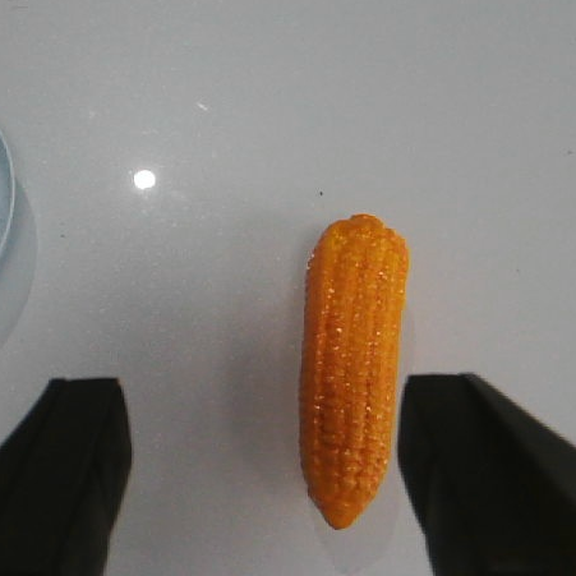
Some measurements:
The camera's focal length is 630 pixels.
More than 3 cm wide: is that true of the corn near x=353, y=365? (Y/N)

Y

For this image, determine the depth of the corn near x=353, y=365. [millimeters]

266 mm

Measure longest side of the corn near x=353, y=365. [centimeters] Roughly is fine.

14 cm

